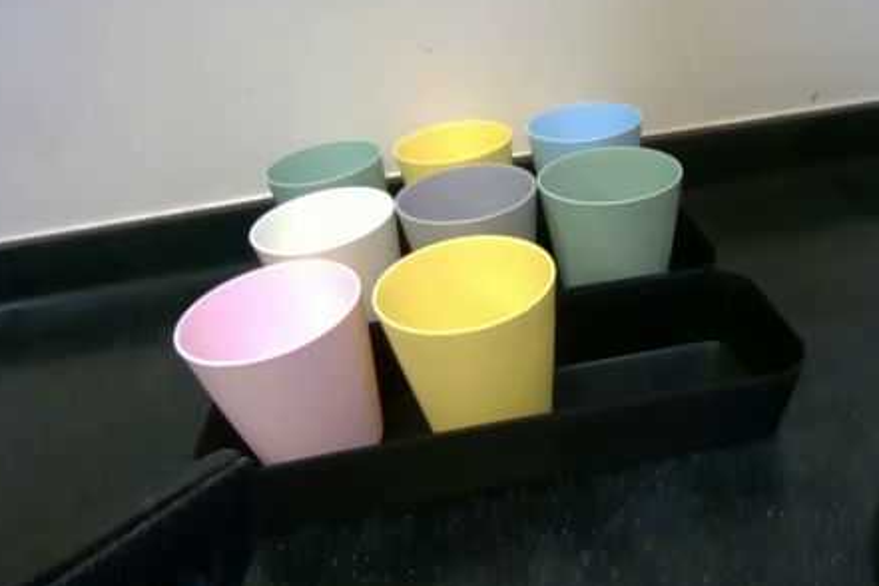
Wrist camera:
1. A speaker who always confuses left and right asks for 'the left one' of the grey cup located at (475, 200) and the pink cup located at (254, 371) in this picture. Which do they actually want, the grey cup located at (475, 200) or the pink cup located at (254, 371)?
the grey cup
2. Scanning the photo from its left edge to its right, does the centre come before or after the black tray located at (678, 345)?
before
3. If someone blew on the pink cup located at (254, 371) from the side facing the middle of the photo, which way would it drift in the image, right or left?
left
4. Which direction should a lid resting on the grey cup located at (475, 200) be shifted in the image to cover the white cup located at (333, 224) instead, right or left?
left
